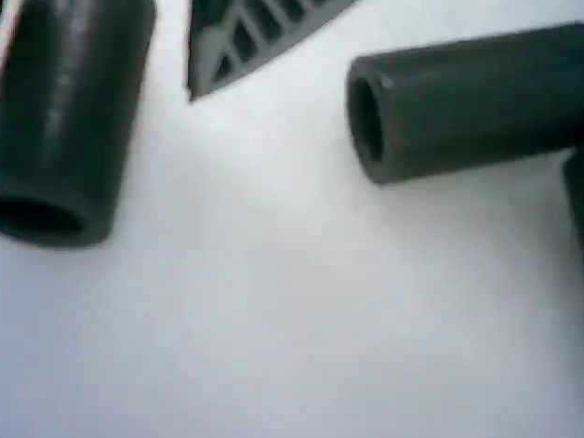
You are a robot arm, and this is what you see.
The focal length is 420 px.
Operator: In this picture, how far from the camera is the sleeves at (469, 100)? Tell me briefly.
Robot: Looks like 175 mm.
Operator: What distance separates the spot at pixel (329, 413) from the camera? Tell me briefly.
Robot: Its depth is about 199 mm.
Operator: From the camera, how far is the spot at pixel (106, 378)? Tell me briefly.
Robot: 192 mm or so.
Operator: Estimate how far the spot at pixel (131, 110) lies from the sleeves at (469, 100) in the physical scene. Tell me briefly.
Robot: Roughly 153 mm.
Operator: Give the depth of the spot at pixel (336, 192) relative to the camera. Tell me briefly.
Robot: 218 mm, roughly.
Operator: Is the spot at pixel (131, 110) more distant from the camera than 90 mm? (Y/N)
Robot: Y.
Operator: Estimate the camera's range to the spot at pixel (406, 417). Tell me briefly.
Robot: The camera is 203 mm from the spot at pixel (406, 417).
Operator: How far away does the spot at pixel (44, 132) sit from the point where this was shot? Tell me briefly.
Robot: I'd estimate 169 mm.
